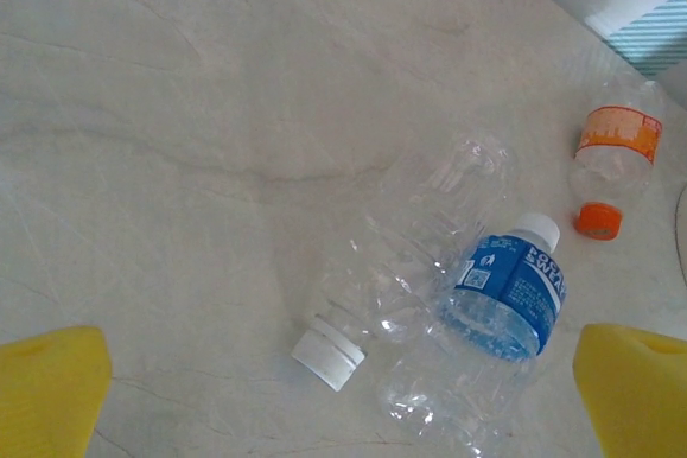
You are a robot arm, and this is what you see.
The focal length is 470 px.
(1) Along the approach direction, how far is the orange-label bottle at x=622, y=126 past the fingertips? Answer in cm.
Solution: 30.0 centimetres more.
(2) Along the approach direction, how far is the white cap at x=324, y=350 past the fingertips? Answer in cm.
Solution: 9.3 centimetres more.
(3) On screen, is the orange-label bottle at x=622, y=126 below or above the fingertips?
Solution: The orange-label bottle at x=622, y=126 appears above the fingertips in the picture.
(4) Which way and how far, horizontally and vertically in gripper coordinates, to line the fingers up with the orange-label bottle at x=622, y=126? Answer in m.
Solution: Move the gripper 0.240 metres right and 0.062 metres down.
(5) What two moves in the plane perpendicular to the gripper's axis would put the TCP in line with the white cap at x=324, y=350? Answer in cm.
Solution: Aligning the claw with the white cap at x=324, y=350 in the gripper's own frame takes 0.7 centimetres left and 9.8 centimetres down.
